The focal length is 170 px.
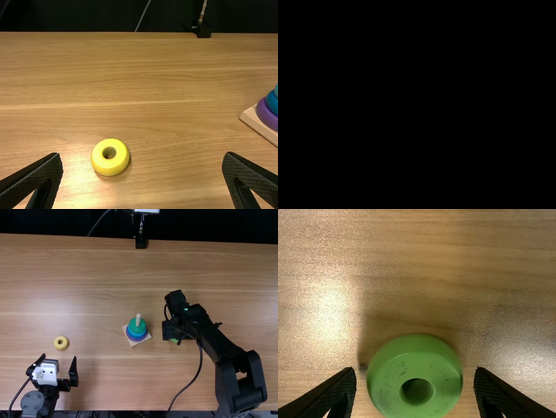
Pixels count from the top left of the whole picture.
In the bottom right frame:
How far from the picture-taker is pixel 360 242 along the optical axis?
80mm

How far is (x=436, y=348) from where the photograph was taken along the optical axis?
8.7cm

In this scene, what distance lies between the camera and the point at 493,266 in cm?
8.8

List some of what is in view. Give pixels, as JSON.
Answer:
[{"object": "light green ring", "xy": [384, 387]}]

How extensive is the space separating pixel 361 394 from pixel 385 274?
0.080 meters

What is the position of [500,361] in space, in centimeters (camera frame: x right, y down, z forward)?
(5.6, 3.1, 10.9)

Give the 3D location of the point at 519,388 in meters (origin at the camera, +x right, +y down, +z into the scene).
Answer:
(0.074, 0.052, 0.117)

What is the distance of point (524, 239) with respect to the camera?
3.32 inches

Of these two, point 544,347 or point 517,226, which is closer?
point 517,226

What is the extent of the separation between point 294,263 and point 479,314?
0.101 meters

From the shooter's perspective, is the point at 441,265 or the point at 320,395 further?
the point at 441,265

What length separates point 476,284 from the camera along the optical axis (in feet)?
0.298

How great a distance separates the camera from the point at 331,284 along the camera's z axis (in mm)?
86

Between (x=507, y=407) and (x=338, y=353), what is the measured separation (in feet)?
0.289

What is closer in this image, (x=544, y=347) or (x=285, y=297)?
(x=285, y=297)

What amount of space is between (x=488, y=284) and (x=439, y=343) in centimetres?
4.2

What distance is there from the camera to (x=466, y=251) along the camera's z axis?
85mm

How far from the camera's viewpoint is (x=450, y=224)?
0.263ft
